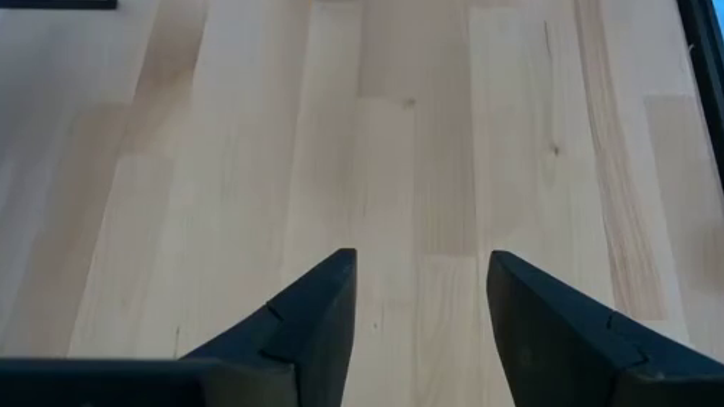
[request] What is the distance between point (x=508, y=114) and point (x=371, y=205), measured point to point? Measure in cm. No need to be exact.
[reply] Close to 14 cm.
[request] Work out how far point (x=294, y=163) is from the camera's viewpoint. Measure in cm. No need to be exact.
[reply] 37 cm, roughly.
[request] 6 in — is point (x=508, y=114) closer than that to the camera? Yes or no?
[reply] no
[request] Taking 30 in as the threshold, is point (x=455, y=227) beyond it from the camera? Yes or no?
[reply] no
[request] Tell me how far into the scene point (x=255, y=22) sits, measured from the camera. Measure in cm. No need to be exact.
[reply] I'd estimate 42 cm.
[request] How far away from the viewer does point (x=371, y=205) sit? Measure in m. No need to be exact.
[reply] 0.35 m.
